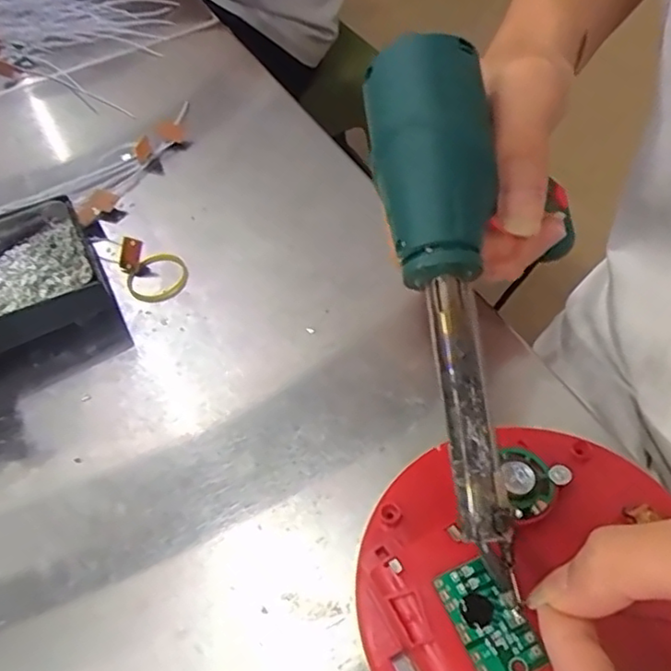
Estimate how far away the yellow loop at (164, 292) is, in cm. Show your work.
Opposite edges: (127, 277), (188, 277)
Actual span: about 3.2 cm
Span in pixels = 188 - 127 = 61 px
Focal length: about 630 px
Distance from the camera = focal length * actual span / span in pixels = 630 * 3.2 / 61 = 33.0 cm
